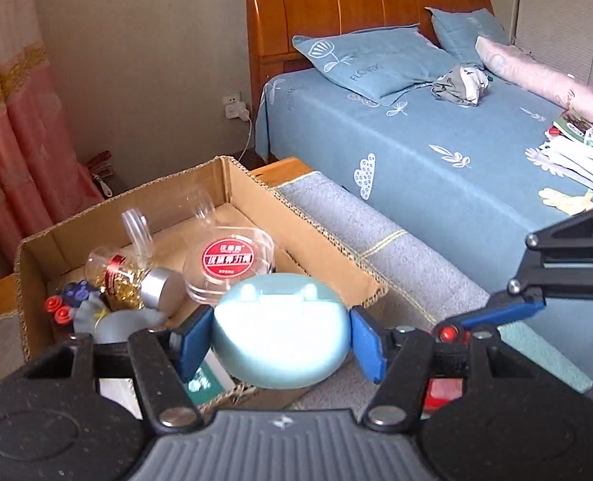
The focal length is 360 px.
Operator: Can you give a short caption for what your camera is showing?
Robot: A gripper holds a pale blue rounded object over an open box of small items in a bedroom.
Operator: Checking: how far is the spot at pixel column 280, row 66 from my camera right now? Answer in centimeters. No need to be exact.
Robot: Its depth is about 119 centimetres.
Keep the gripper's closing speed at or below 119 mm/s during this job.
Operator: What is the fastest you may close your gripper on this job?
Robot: 119 mm/s
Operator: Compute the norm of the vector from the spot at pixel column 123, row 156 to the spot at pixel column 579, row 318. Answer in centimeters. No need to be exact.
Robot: Looks like 145 centimetres.
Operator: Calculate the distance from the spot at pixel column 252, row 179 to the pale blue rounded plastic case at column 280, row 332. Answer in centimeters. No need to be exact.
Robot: 25 centimetres
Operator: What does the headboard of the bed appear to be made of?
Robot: The headboard appears to be made of wood.
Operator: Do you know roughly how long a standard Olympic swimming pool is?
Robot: A standard Olympic swimming pool is 50 metres long.
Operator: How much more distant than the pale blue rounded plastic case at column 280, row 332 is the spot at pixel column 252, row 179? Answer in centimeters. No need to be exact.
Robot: It's 22 centimetres farther away.
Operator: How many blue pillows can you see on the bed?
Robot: You can see two blue pillows on the bed.
